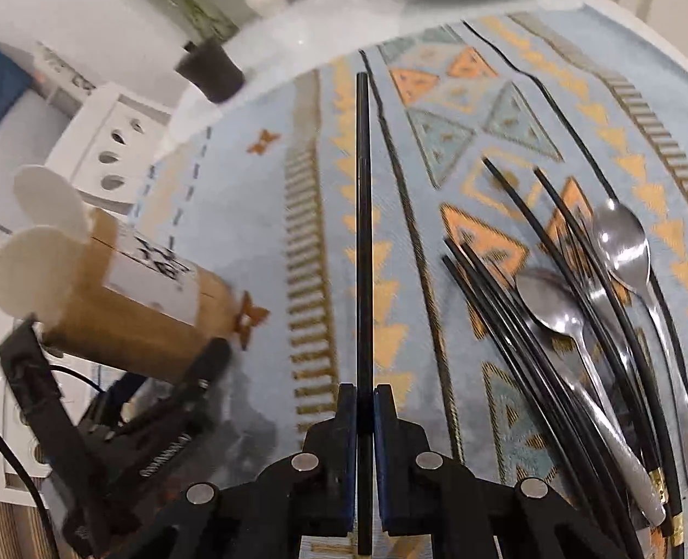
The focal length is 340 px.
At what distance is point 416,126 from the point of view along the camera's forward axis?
234 mm

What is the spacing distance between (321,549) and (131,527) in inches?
4.17

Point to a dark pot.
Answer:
[209, 68]

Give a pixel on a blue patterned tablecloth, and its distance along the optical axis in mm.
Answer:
(409, 141), 231 mm

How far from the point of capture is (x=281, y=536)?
50 millimetres

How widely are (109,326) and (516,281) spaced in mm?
223

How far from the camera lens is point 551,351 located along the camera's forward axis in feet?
0.463

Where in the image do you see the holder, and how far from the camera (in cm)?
(125, 305), 15.7 cm

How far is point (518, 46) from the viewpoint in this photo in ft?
0.797

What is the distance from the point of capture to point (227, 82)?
0.424 m

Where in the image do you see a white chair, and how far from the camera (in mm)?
[109,153], 502 mm

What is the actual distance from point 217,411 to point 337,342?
10.4 centimetres

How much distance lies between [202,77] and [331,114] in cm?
25.9

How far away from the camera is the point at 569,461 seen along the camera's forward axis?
4.47 inches

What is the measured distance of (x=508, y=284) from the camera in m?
0.164

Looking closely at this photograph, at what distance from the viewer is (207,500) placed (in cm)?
5.9

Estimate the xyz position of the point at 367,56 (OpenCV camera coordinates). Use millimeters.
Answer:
(25, -262, 329)

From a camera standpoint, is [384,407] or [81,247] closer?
[384,407]

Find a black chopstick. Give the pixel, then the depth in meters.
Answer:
(363,228), 0.134 meters

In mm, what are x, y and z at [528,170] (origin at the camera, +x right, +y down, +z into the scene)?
(116, -72, 183)

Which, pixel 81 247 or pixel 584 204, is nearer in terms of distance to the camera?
pixel 81 247

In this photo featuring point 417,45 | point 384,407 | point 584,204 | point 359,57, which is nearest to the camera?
point 384,407
